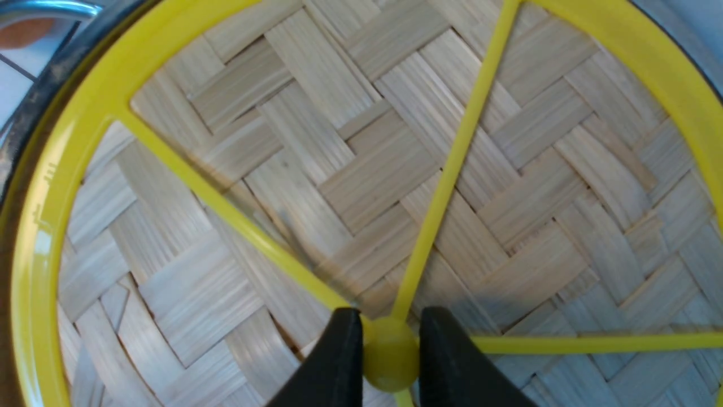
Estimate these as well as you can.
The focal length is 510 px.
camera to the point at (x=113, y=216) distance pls 13.6 cm
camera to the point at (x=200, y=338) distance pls 13.0 cm
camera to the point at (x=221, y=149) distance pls 13.5 cm
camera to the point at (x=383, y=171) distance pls 13.3 cm
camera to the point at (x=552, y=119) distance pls 13.0 cm
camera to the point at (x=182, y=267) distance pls 13.2 cm
